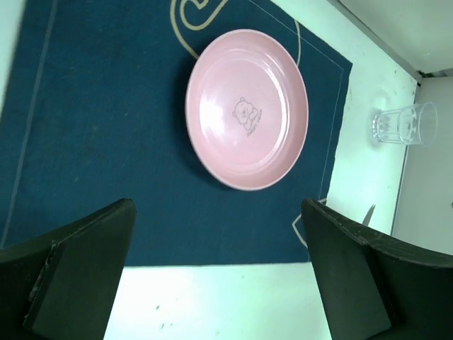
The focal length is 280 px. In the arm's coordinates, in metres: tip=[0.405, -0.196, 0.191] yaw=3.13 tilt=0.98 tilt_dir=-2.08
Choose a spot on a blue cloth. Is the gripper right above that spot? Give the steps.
Blue cloth: at (93, 115)
Where the gripper would land: (128, 180)
Gap right in the image ~ -0.032 m
Gap up in the image ~ 0.066 m
Image right, in the arm's axes = (cos(yaw), sin(yaw)) = (cos(3.13), sin(3.13)) = (-1.000, 0.012)
Image up, in the arm's axes = (-sin(yaw), cos(yaw)) = (-0.012, -1.000)
Move = gap right * image right + gap up * image up = -0.032 * (-1.000, 0.012) + 0.066 * (-0.012, -1.000) = (0.031, -0.066) m
New position = tip + move = (0.405, -0.196) + (0.031, -0.066) = (0.436, -0.262) m
Length of the move = sqrt(0.031**2 + (-0.066)**2) = 0.073 m
Lined up (within 0.02 m)? 0.073 >= 0.02, so no
